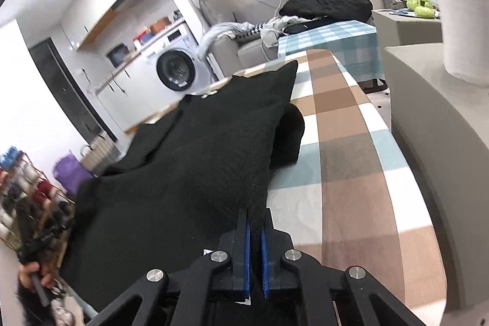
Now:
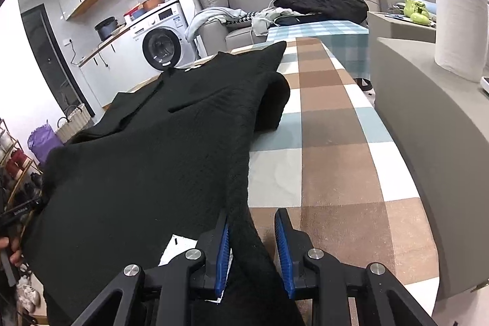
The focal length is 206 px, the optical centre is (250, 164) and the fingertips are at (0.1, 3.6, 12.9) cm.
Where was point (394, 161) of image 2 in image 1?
[409, 188]
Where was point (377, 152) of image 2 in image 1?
[392, 181]
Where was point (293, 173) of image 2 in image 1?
[314, 209]
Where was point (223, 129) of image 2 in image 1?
[243, 162]
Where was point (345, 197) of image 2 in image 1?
[362, 231]
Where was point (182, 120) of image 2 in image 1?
[204, 152]
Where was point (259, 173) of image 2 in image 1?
[283, 211]
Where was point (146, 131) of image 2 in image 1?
[171, 164]
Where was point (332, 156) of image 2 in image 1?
[349, 189]
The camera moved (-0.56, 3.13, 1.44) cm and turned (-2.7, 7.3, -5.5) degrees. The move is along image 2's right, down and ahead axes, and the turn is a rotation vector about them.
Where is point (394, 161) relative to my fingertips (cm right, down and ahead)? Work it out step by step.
Match in image 1: (409, 188)
Lens distortion: too large to triangulate
Depth by eye ≈ 15.6 cm
Right of the camera ≈ 13.2 cm
Down from the camera ≈ -0.3 cm
From the fingertips = (right, down, depth) − fingertips = (13.2, -0.3, 15.6) − (0.1, 3.6, 12.9) = (13.1, -3.9, 2.7) cm
Would the fingertips close on that exact spot? no
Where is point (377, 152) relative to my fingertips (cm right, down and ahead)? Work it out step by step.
Match in image 1: (392, 181)
Lens distortion: too large to triangulate
Depth by eye ≈ 16.9 cm
Right of the camera ≈ 12.0 cm
Down from the camera ≈ -1.2 cm
From the fingertips = (right, down, depth) − fingertips = (12.0, -1.2, 16.9) − (0.1, 3.6, 12.9) = (11.9, -4.8, 4.0) cm
Would the fingertips close on that exact spot? no
